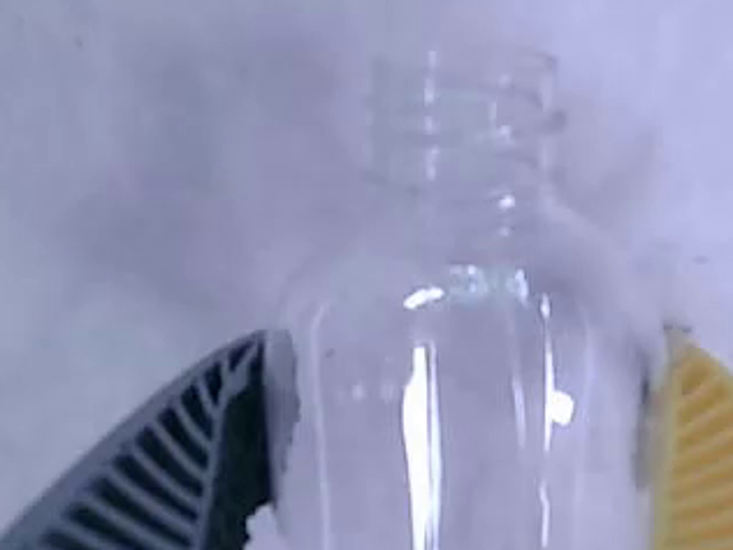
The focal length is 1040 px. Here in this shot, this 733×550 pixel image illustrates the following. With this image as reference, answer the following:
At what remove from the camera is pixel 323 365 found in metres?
0.131

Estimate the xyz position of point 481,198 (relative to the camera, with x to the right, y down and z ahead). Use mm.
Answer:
(14, -9, 128)

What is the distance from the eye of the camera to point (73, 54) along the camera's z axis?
0.130 metres

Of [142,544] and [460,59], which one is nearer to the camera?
[142,544]

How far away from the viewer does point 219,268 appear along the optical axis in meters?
0.137

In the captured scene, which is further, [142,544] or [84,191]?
[84,191]

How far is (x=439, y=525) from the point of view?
5.35 inches

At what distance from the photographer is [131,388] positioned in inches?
5.51

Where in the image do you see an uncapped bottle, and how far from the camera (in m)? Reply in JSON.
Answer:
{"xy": [462, 481], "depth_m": 0.134}

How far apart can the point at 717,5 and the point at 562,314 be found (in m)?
0.046

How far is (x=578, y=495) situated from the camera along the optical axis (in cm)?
13.5

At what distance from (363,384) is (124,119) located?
4.5 cm

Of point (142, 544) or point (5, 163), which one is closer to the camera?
point (142, 544)

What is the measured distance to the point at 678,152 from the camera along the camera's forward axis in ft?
0.451

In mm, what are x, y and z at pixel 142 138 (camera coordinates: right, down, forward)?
(-28, -17, 133)

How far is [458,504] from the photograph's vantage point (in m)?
0.135

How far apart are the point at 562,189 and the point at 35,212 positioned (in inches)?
2.64
